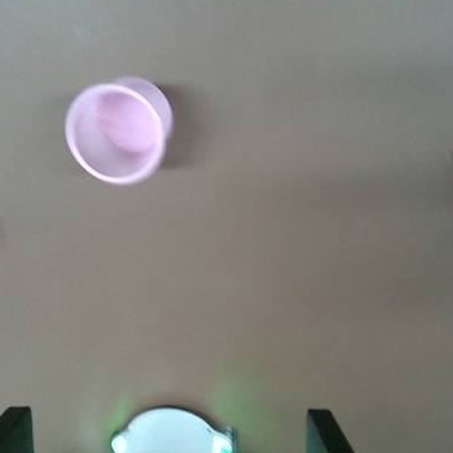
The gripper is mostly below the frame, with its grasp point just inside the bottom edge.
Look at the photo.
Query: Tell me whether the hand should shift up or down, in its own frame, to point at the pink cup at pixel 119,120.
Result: Up.
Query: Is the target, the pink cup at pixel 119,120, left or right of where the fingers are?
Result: Left.
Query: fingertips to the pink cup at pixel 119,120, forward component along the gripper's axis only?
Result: 36.0 cm.
